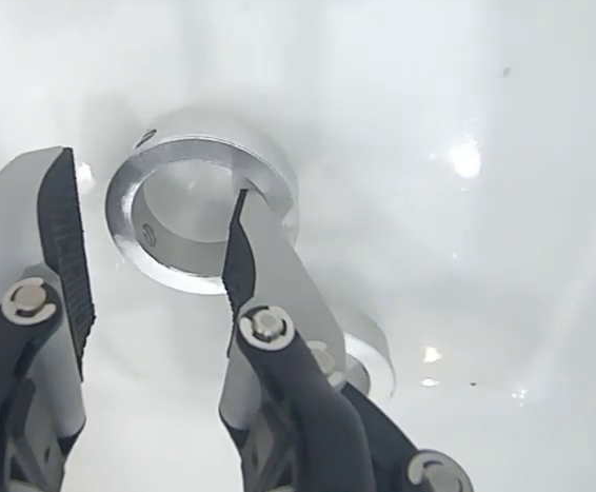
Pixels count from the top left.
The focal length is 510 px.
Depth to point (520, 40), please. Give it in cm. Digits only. 12.4
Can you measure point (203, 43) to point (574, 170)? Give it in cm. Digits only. 9.7
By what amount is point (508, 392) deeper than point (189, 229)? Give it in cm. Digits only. 5.1
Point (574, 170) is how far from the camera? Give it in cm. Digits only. 14.5
